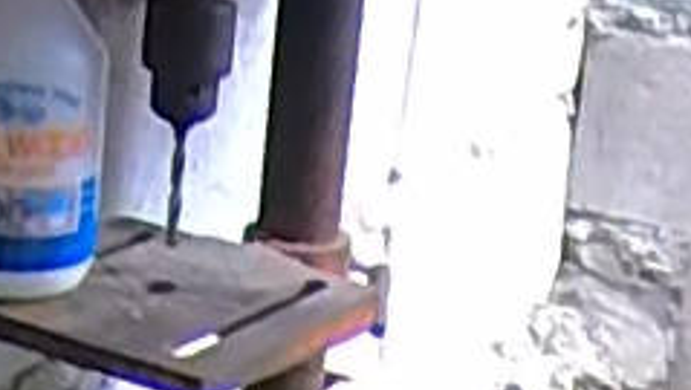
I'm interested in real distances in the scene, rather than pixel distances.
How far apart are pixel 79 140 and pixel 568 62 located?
996 mm

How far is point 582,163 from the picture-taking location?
1717mm

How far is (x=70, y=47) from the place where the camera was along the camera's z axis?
76.9cm

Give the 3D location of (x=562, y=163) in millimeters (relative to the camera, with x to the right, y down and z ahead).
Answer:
(225, -33, 1696)

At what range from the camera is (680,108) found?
166.8 cm

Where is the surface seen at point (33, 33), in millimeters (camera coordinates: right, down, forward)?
(-139, -72, 757)

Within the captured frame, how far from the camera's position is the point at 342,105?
91.1cm

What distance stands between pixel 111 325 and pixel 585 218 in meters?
1.02

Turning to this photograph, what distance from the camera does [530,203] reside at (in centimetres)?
163.7

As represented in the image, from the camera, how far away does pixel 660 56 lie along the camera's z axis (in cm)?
169.0

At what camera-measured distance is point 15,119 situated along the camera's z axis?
0.76m

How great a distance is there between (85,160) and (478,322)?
2.644 feet

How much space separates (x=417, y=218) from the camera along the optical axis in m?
1.39

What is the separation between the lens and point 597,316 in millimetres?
1693

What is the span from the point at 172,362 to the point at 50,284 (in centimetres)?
9.8

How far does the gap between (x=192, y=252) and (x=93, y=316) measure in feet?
0.34

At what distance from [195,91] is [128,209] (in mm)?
216

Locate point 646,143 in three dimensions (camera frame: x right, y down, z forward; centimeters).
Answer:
(31.1, -5.4, 168.1)
